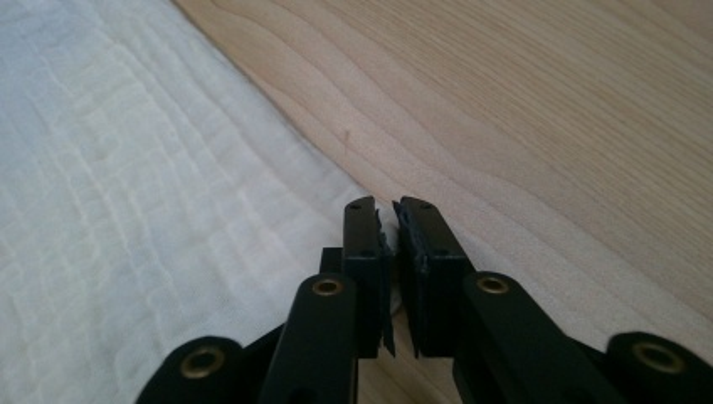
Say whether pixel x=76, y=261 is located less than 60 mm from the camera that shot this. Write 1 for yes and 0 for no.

0

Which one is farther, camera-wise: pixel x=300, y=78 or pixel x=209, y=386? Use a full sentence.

Of pixel x=300, y=78 and pixel x=209, y=386, the more distant from the viewpoint is pixel x=300, y=78.

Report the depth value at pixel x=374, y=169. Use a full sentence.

From the lens, pixel x=374, y=169 is about 126 mm away.

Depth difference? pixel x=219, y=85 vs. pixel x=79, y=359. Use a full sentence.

Depth-wise, pixel x=219, y=85 exceeds pixel x=79, y=359 by 38 mm.

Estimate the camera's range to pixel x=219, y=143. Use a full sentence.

Measured from the camera, pixel x=219, y=143 is 136 mm away.

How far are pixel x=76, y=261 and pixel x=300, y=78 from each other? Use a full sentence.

Pixel x=300, y=78 lies at a distance from pixel x=76, y=261 of about 102 mm.

